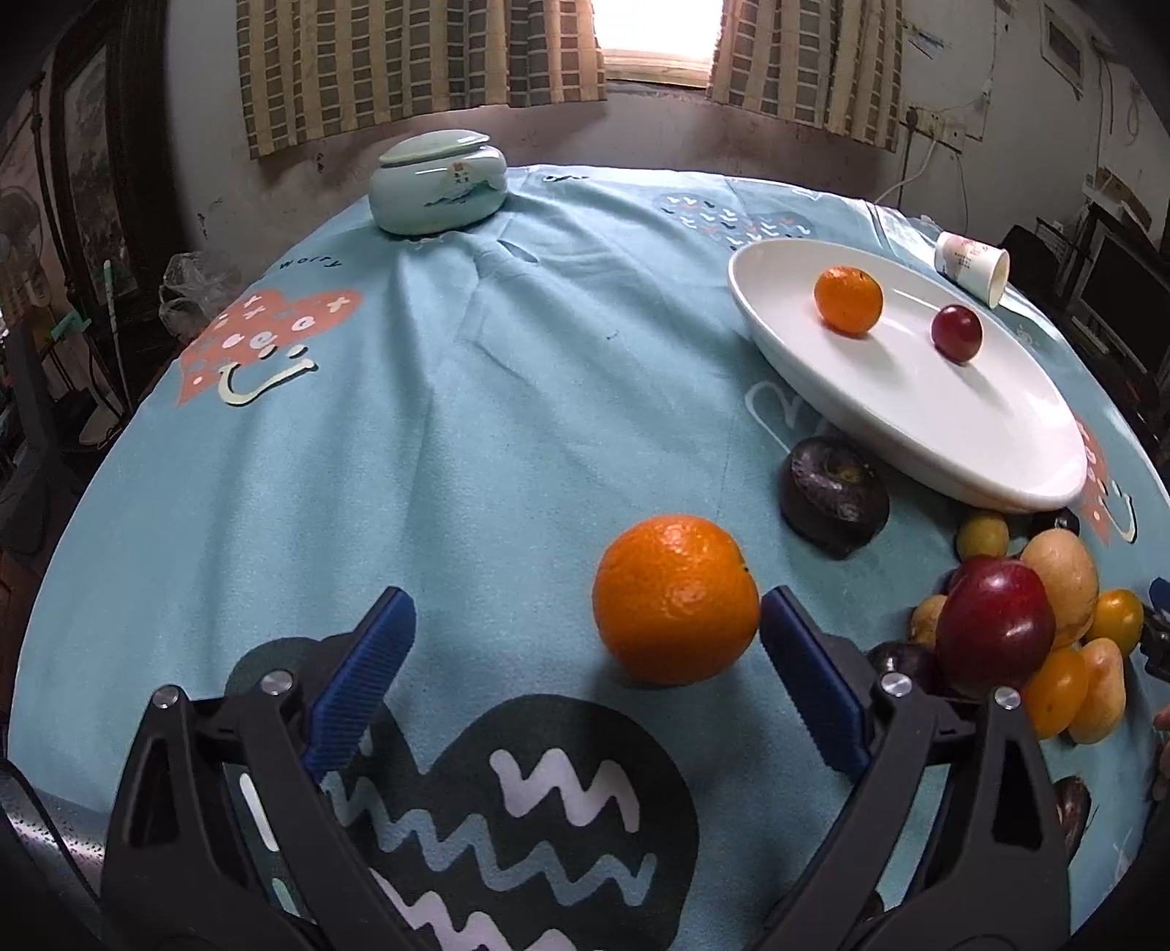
Could the robot's hand more easily wrap fully around the large orange seen at 675,600 than around the pale green lidded jar?

Yes

If the red plum were pushed directly away from the centre of the photo, which way would it move in the image, right or left?

Right

To wedge a folded napkin into the gap between the red plum and the pale green lidded jar, which side of the pale green lidded jar should it go against, from the camera's view: right or left?

Right

If the items were listed from top to bottom as they appear in the image, would the dark fruit seen at 834,494 come after the red plum?

Yes

Does the pale green lidded jar fail to be nearer the lens than the red plum?

Yes

After img = np.fliplr(img), which side of the pale green lidded jar is the dark fruit seen at 834,494 on, right or left?

Left

